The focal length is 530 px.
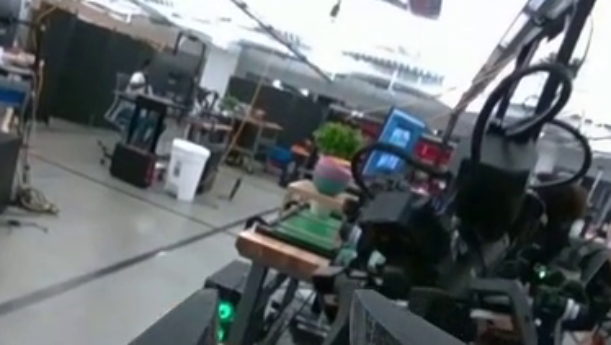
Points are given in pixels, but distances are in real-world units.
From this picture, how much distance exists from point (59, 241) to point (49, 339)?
1.30 m

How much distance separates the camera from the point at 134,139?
5.52 meters

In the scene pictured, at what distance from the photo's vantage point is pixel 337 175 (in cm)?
216.4

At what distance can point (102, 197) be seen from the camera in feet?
15.53

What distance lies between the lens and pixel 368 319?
9.3 centimetres

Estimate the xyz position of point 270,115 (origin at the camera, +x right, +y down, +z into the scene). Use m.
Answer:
(-0.381, -0.588, 5.602)

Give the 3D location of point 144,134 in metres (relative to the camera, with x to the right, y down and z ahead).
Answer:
(-1.719, -0.400, 5.542)

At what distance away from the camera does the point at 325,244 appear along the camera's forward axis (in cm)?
193.2

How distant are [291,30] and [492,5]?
6.049 feet

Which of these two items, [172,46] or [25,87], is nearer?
[25,87]

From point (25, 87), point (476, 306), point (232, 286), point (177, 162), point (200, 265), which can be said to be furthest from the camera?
point (177, 162)

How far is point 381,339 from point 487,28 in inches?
208.32

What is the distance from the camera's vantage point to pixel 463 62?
5.38 metres

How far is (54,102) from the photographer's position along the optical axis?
18.359ft

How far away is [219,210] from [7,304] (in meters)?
3.21

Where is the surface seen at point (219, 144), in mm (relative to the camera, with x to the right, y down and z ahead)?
(-922, -290, 5625)

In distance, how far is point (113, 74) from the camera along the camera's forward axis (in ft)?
18.43

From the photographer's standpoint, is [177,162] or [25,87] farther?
[177,162]

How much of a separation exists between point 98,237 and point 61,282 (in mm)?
900

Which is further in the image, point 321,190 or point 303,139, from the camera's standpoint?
point 303,139

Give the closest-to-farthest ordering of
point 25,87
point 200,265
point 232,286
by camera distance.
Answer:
point 232,286 → point 200,265 → point 25,87

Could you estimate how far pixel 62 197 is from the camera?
4.33 meters

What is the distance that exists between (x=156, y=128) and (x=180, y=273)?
7.981 ft
